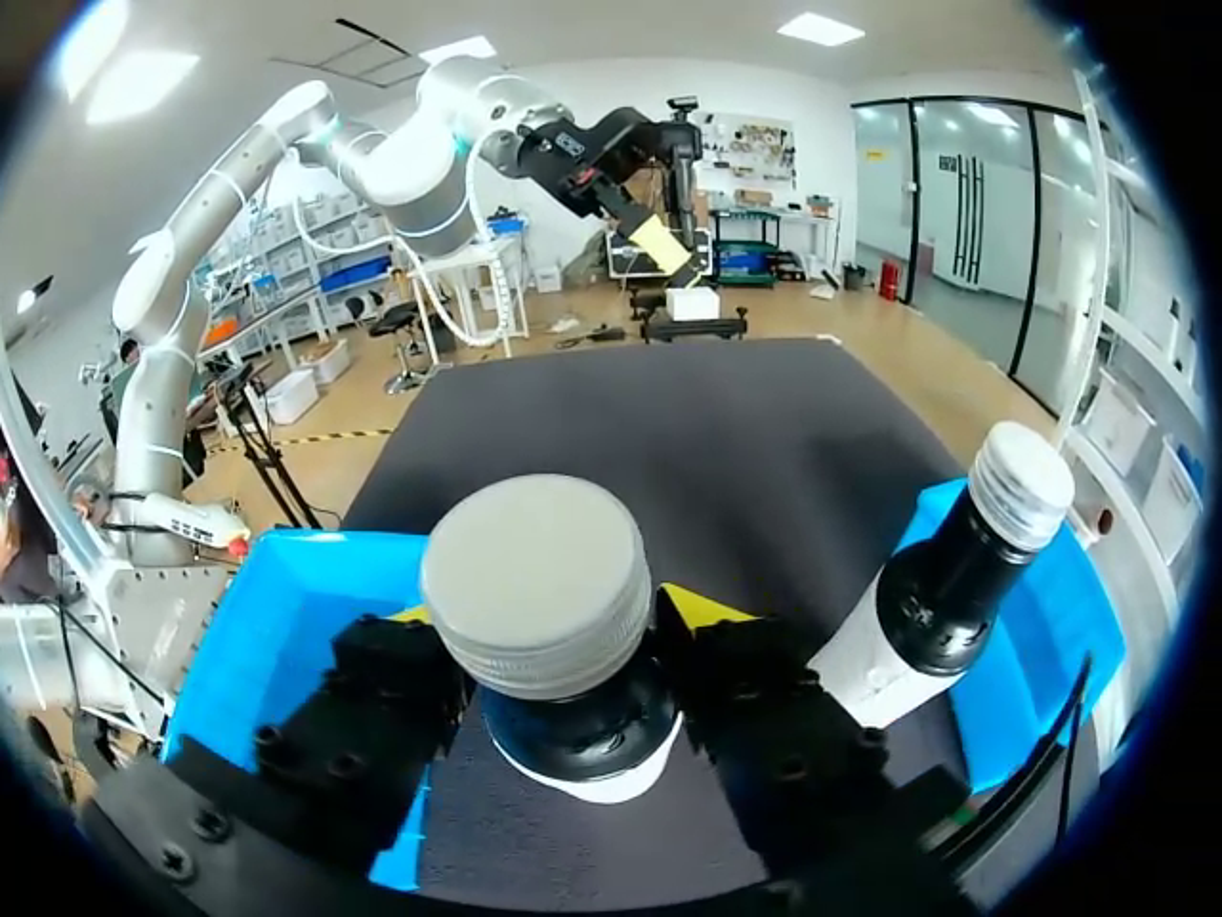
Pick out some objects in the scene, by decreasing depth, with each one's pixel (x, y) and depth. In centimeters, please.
- white box: [547, 279]; 369.7 cm
- blue plastic bin: [373, 268]; 333.7 cm
- white box: [369, 230]; 312.1 cm
- tool pegboard: [737, 149]; 310.4 cm
- red fire extinguisher: [888, 285]; 304.7 cm
- white box: [337, 360]; 262.2 cm
- white box: [694, 302]; 227.3 cm
- black stool: [405, 318]; 218.6 cm
- white box: [296, 392]; 216.8 cm

